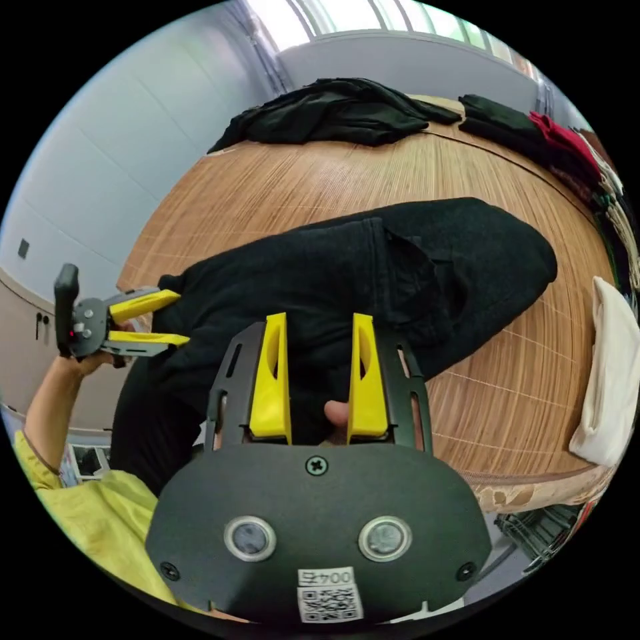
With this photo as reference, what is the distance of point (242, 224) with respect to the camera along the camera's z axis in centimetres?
36.9

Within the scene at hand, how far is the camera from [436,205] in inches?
8.16

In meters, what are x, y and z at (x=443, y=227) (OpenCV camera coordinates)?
(0.160, -0.128, 0.195)

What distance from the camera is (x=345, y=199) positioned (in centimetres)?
31.1

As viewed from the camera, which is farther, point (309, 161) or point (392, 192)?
point (309, 161)

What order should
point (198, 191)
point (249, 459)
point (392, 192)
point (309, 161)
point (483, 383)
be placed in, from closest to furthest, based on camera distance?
1. point (249, 459)
2. point (483, 383)
3. point (392, 192)
4. point (309, 161)
5. point (198, 191)

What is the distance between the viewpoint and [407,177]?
0.959 ft

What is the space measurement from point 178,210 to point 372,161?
29.36 inches

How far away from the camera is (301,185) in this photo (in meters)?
0.358

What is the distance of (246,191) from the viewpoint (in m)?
0.416

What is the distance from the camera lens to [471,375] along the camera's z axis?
0.177 metres

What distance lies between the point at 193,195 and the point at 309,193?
1.913 feet

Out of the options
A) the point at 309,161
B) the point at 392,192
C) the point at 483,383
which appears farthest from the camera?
the point at 309,161

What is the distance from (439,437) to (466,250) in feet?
0.731

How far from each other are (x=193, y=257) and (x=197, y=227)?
5.22 inches

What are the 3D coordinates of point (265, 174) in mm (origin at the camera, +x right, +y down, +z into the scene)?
(-164, -433, 422)

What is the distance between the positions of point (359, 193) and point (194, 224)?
0.491m

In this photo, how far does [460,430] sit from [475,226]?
0.858 ft

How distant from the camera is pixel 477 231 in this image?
0.178 meters

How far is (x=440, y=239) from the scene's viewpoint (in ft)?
0.633

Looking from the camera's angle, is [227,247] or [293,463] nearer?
[293,463]

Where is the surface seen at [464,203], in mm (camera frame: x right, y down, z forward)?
(215, -183, 196)

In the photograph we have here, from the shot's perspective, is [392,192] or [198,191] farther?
[198,191]
